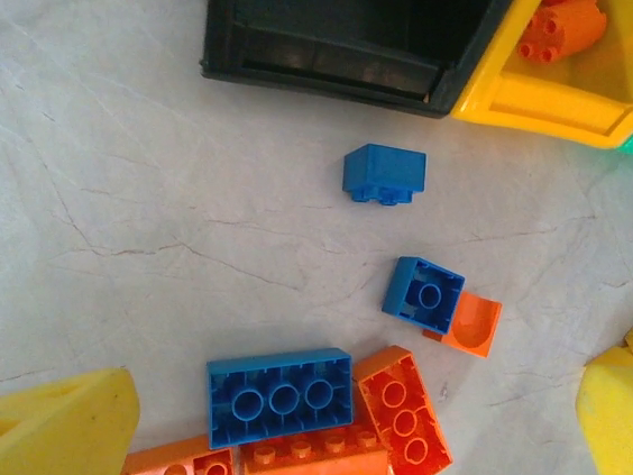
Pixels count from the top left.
**Question:** The yellow-orange bin @ (592, 98) is the target. Which way does the black bin @ (424, 26) have to move in the image to reach it, right or left?
A) right
B) left
**Answer:** A

**Question:** Where is the orange lego @ (345, 458) relative to the yellow-orange bin @ (592, 98) in the image, left or right?
A) left
B) right
**Answer:** A

**Question:** Toward the orange lego @ (345, 458) in the image: is the black bin @ (424, 26) moved up or down?
A) down
B) up
**Answer:** A

**Question:** Gripper should avoid the yellow-orange bin @ (592, 98). Up or down in the image?
A) up
B) down
**Answer:** B

**Question:** Would going 0.089 metres forward leave the gripper's fingertips short of the yellow-orange bin @ (592, 98)?
A) No
B) Yes
**Answer:** B

